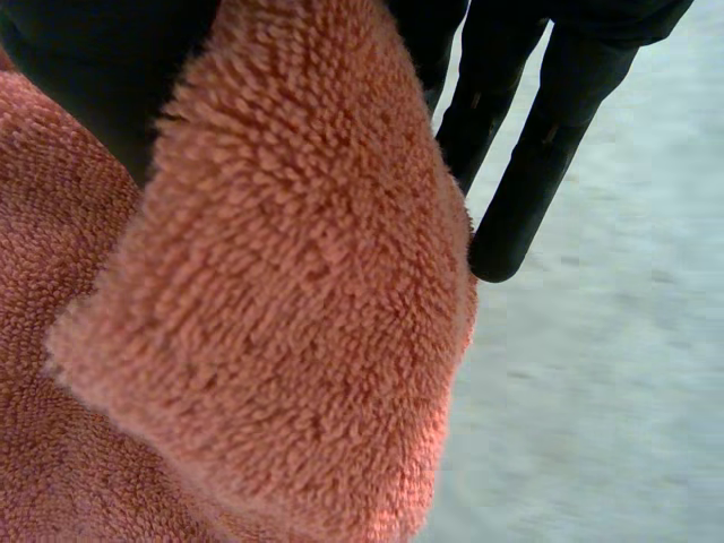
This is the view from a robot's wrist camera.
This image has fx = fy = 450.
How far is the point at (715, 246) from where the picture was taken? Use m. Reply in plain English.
Relative to the camera, the point at (715, 246) sits at a depth of 0.534 metres.

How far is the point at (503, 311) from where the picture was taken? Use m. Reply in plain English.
Relative to the camera, the point at (503, 311) sits at a depth of 0.512 metres.

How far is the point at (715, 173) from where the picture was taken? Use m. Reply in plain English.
Relative to the camera, the point at (715, 173) sits at a depth of 0.566 metres.

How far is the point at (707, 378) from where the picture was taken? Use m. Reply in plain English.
Relative to the camera, the point at (707, 378) sits at a depth of 0.483 metres.

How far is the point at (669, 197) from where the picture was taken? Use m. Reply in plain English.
Relative to the camera, the point at (669, 197) sits at a depth of 0.556 metres.

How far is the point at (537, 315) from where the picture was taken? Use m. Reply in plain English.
Relative to the camera, the point at (537, 315) sits at a depth of 0.510 metres.

